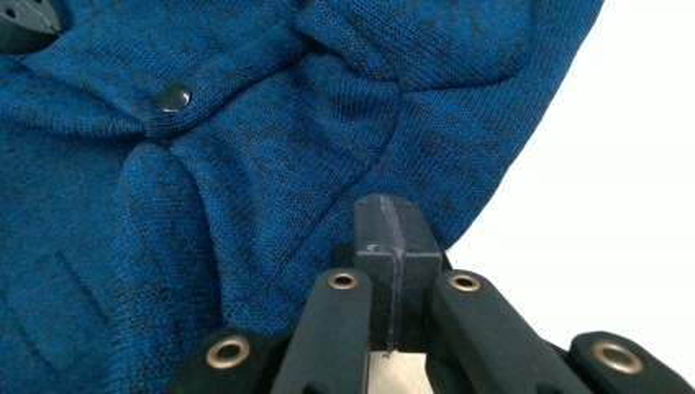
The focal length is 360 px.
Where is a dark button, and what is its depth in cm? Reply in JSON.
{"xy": [172, 99], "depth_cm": 12.1}
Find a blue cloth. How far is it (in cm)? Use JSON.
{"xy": [177, 210], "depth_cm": 10.2}
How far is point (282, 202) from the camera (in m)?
0.114
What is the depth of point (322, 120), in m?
0.126
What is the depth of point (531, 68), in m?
0.130
